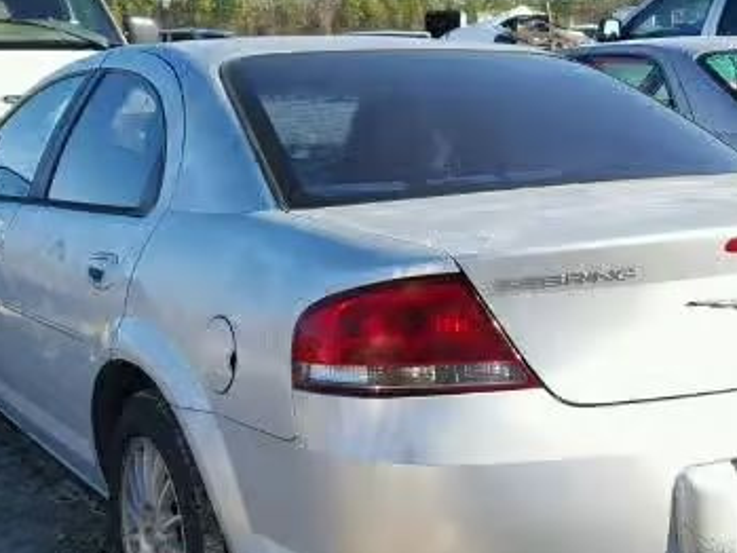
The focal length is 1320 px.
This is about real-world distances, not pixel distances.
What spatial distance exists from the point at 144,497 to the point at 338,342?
1058 mm

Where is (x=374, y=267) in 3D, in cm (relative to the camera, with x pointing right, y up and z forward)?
(1, 2, 254)

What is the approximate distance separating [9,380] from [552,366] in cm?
253

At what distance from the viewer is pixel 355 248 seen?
2637 millimetres

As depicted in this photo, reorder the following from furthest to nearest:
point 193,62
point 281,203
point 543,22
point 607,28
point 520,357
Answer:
point 543,22
point 607,28
point 193,62
point 281,203
point 520,357

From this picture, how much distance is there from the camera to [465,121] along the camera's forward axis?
3479 mm

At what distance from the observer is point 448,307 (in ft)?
8.14

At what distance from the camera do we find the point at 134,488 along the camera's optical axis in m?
3.41

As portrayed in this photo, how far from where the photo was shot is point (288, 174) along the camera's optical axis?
10.2 ft

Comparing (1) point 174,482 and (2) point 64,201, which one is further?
(2) point 64,201

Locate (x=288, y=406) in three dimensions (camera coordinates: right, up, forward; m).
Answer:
(-0.16, -0.26, 2.60)

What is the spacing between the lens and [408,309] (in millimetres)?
2491

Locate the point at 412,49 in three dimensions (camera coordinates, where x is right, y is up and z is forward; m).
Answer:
(0.13, 0.66, 3.85)

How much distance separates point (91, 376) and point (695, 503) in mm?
1737

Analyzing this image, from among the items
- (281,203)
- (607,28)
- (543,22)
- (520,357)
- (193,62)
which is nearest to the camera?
(520,357)

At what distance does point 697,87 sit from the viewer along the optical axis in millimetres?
7024

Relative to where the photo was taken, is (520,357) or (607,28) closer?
(520,357)

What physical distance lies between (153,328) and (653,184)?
1.25 m

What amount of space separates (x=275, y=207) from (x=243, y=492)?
645 mm

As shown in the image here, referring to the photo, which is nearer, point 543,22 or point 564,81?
point 564,81

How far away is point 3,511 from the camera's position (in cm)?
443

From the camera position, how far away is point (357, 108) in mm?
3446

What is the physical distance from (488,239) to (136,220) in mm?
1144
